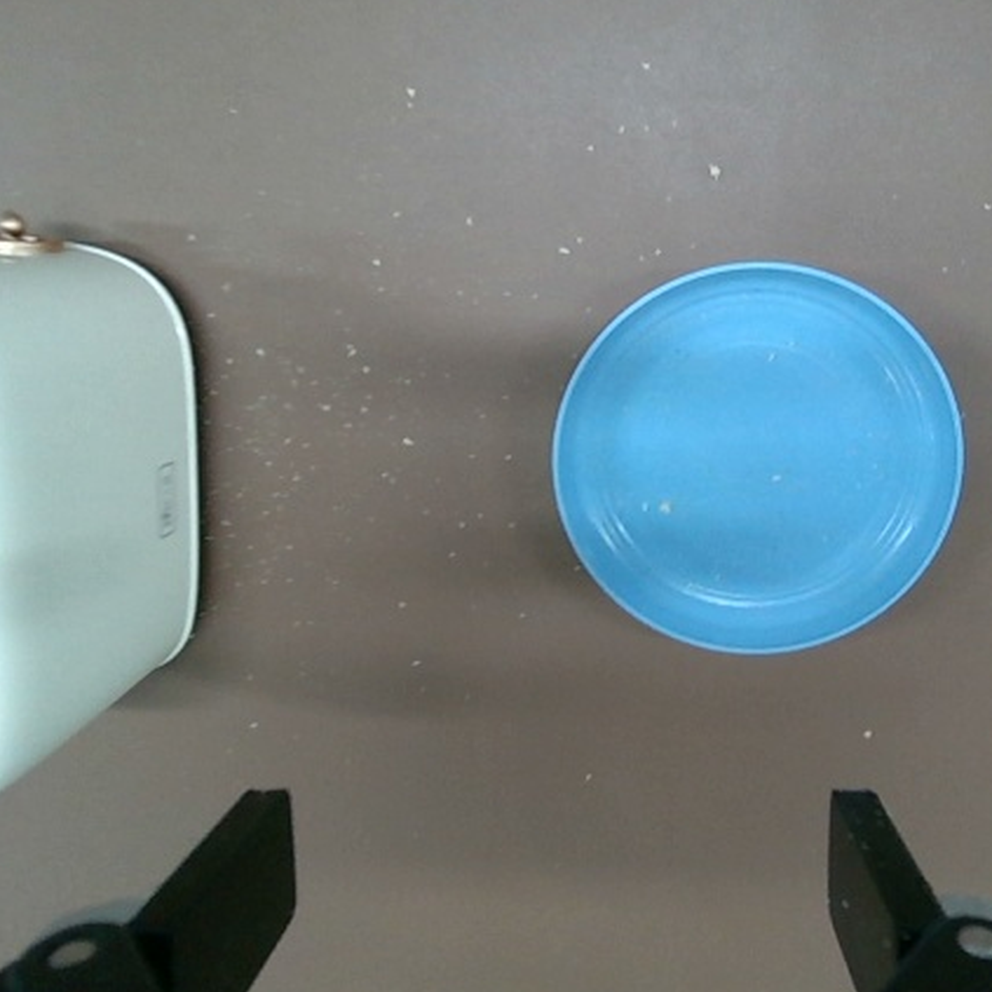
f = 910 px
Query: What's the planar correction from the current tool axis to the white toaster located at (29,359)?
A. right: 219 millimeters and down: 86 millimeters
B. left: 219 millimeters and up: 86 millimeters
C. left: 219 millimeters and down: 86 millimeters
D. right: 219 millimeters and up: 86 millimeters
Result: B
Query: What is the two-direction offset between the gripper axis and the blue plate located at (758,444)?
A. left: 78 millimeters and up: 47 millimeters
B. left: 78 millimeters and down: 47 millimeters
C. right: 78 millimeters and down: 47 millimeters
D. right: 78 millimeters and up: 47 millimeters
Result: D
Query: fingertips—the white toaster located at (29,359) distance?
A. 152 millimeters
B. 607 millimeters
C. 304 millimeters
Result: C
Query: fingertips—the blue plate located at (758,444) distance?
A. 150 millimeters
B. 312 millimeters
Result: B
